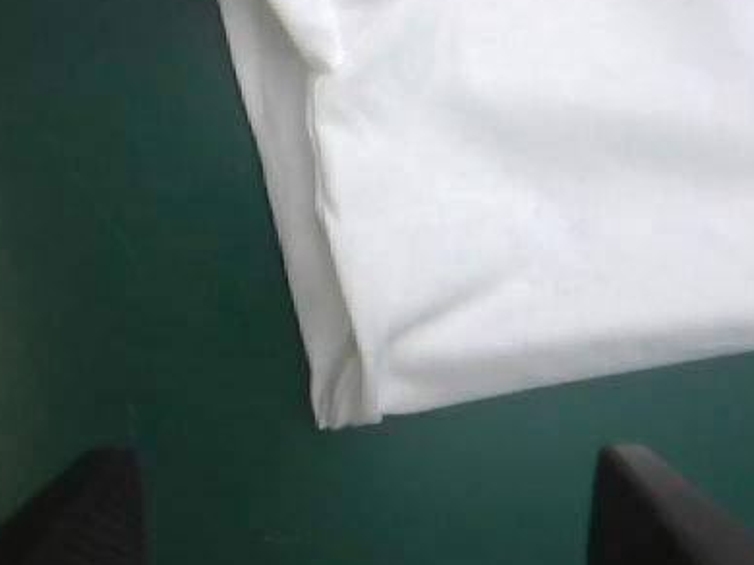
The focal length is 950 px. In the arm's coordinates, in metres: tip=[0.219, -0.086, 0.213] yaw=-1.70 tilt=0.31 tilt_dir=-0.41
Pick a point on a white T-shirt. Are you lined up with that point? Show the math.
White T-shirt: at (602, 109)
Spot straight below the gripper: (325, 350)
Offset right in the picture ≈ 0.075 m
Offset up in the picture ≈ 0.062 m
Picture right, in the arm's axes = (cos(yaw), sin(yaw)) = (cos(-1.70), sin(-1.70)) = (-0.129, -0.992)
Picture up, in the arm's axes = (-sin(yaw), cos(yaw)) = (0.992, -0.129)
Move = offset right * picture right + offset up * picture up = 0.075 * (-0.129, -0.992) + 0.062 * (0.992, -0.129) = (0.052, -0.082) m
Target = tip + move = (0.219, -0.086) + (0.052, -0.082) = (0.271, -0.168) m
Length of the move = sqrt(0.052^2 + (-0.082)^2) = 0.097 m
Lined up (within 0.02 m)? 0.097 >= 0.02, so no
